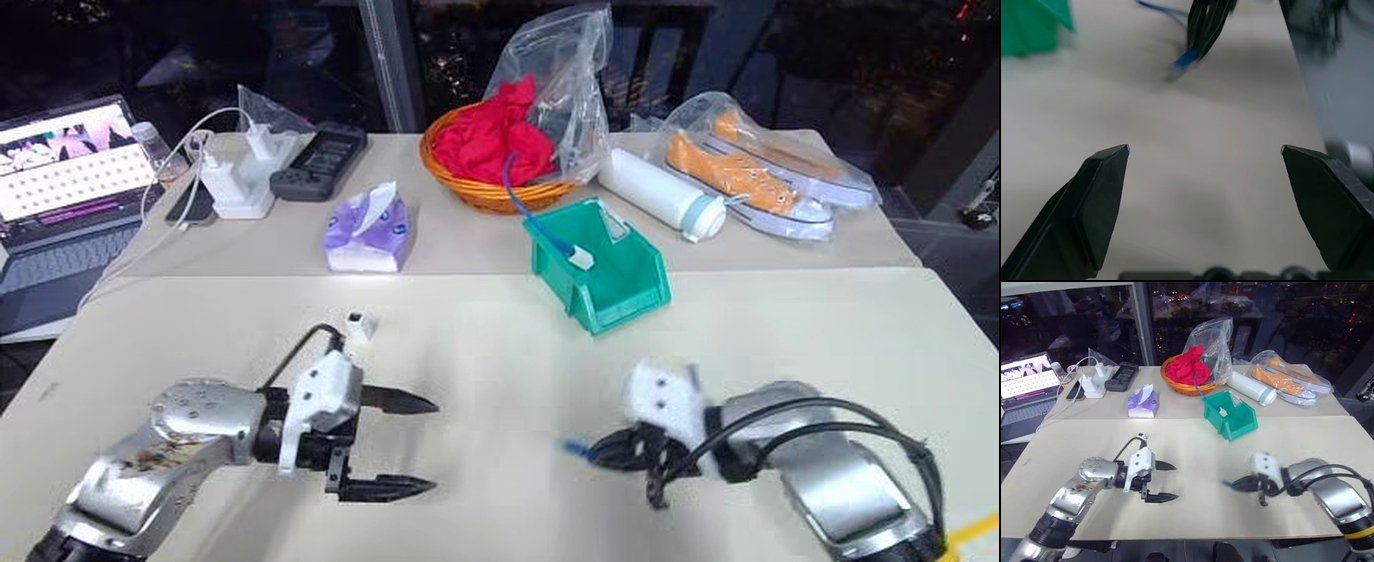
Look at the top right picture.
Q: Estimate depth: the spot at (1195, 34).
A: 23.0cm.
Q: From the camera's viewpoint, is the spot at (1115, 217) closer in than the spot at (1050, 33)? (Y/N)
A: Y.
Q: Range to the plug at (1184, 61)?
A: 23.4cm.
Q: Report the point-to-point distance between the spot at (1021, 26) and the plug at (1184, 61).
A: 15.8cm.
